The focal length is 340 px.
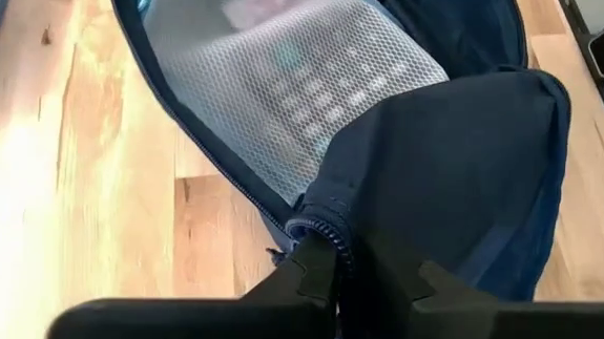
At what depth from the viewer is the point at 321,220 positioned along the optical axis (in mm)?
86

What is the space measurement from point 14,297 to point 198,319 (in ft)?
0.961

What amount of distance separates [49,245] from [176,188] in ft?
0.320

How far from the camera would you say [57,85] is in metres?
0.298

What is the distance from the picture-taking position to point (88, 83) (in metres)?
0.300

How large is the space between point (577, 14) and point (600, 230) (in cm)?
24.2

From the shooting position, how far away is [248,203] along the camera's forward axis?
0.275 meters

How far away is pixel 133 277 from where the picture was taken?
0.251m

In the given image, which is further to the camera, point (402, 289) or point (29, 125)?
point (29, 125)

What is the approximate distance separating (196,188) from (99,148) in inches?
3.45

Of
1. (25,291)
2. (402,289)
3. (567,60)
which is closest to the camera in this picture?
(402,289)

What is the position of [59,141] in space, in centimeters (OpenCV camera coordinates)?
(-19.7, -2.3, 28.3)

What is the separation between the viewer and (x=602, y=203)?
0.291m

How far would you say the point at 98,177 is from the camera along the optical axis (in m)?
0.274

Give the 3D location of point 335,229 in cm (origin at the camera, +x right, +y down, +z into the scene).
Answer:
(0.9, 1.5, 8.5)

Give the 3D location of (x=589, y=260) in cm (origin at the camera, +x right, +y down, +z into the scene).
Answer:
(24.2, 7.7, 27.4)

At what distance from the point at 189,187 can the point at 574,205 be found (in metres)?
0.331

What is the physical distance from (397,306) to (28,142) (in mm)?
328

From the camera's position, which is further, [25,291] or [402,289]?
[25,291]

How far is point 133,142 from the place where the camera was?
0.285 meters

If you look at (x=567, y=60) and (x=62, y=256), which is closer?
(x=62, y=256)

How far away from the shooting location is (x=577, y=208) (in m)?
0.288

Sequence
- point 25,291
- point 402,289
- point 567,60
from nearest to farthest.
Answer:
point 402,289
point 25,291
point 567,60
